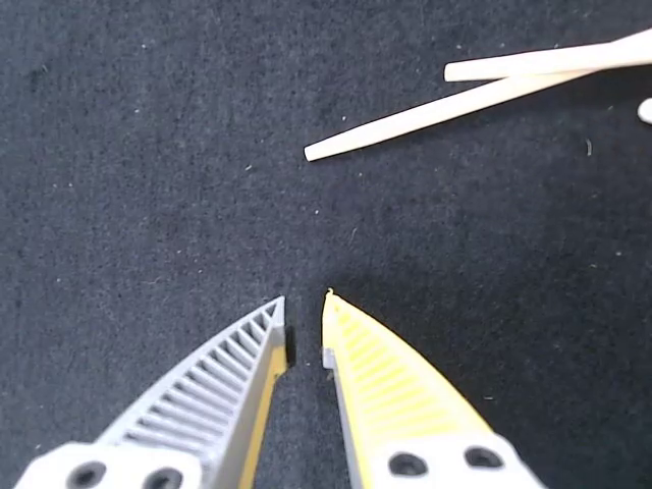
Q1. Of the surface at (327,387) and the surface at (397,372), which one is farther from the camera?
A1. the surface at (327,387)

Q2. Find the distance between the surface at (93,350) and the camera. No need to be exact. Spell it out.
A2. six inches

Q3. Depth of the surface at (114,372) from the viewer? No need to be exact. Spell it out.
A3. six inches

